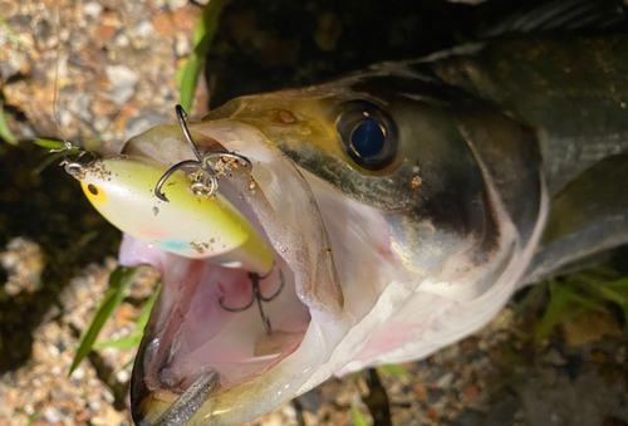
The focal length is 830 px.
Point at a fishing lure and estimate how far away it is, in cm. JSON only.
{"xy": [180, 209], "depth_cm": 19.3}
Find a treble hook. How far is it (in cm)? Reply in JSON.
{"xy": [197, 165], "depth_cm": 18.2}
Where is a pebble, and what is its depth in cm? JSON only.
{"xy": [121, 83], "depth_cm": 30.4}
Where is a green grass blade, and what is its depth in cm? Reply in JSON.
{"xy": [104, 311], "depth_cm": 28.9}
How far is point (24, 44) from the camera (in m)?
0.300
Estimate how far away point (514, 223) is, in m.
0.238
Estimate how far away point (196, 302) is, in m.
0.217
